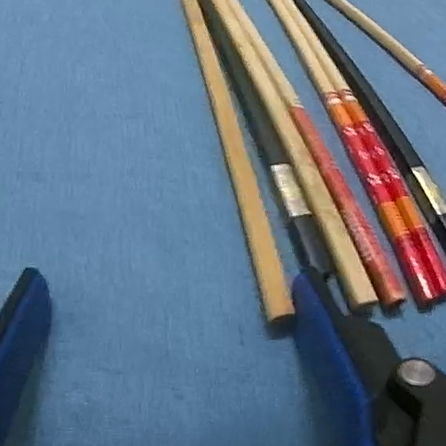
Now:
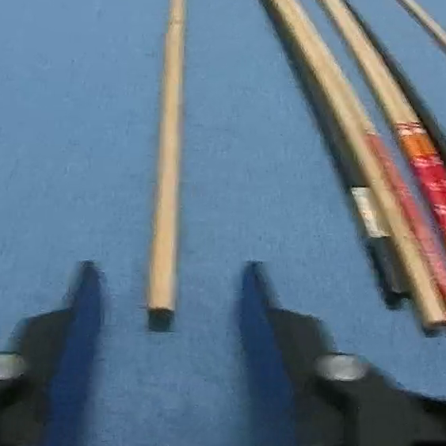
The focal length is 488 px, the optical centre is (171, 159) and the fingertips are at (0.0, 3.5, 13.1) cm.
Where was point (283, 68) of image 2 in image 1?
[210, 48]
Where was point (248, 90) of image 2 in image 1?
[181, 75]
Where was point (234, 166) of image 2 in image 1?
[170, 155]
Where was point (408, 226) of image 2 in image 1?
[333, 201]
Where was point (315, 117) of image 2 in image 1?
[236, 95]
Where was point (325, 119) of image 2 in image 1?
[245, 96]
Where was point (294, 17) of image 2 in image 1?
out of view
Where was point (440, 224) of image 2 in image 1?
[372, 196]
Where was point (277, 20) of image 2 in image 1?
out of view
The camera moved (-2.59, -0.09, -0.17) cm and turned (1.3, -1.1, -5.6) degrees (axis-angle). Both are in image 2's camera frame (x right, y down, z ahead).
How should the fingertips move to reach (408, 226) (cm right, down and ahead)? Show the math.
Same point in image 1: (333, 201)
Lens distortion: too large to triangulate
Estimated depth ≈ 14.7 cm
Right of the camera ≈ 7.8 cm
Down from the camera ≈ 2.2 cm
Offset = (right, down, depth) − fingertips = (7.8, 2.2, 14.7) − (0.0, 3.5, 13.1) = (7.8, -1.3, 1.6) cm
If I closed now, would that point be between the fingertips? no
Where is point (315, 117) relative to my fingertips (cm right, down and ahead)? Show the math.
Same point in image 1: (236, 95)
Lens distortion: small
With the camera's turn undone = (236, 95) rotated by (-1.3, 1.1, 5.6) degrees = (251, 113)
Shift in x = 251 − 315 = -64 px
Pixels from centre = 251 − 171 = 80 px
Depth = (focal length × move right − pixels from centre × move ahead) ÷ shift = (488 × (-2.59) − 80 × (-0.17)) ÷ (-64) = (-1263.92 − (-13.6)) ÷ (-64) = -1250.32 ÷ (-64) = 19.5 cm
Right of the camera ≈ 6.0 cm
Down from the camera ≈ -1.7 cm
Offset = (right, down, depth) − fingertips = (6.0, -1.7, 19.5) − (0.0, 3.5, 13.1) = (6.0, -5.2, 6.4) cm
If I closed now, would that point be between the fingertips? no
